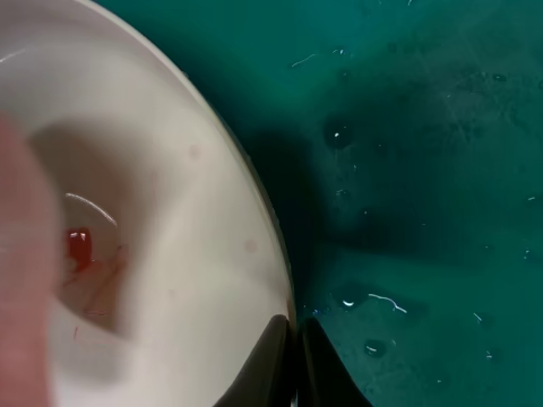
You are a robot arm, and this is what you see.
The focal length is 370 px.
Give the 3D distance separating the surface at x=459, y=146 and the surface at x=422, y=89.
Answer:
~0.020 m
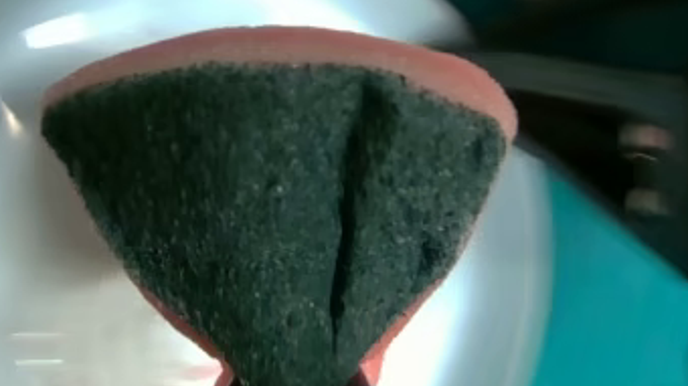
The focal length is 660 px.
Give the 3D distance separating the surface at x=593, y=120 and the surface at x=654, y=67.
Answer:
~0.035 m
